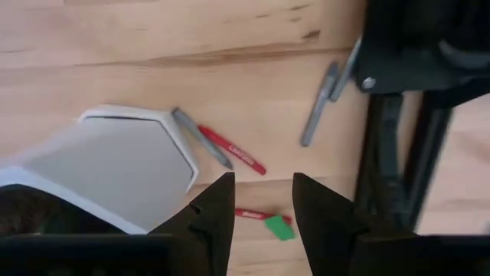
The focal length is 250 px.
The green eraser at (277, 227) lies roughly 8.3 inches from the fingertips.
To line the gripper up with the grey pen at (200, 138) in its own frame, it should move 2.1 inches to the left and 1.3 inches down.
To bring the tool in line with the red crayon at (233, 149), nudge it left.
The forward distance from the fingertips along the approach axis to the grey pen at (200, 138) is 5.5 inches.
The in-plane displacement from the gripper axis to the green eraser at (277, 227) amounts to 1.2 inches to the right and 5.8 inches down.
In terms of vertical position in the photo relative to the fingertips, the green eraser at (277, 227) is further down.
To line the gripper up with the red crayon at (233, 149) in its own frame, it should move 0.8 inches to the left and 1.8 inches down.
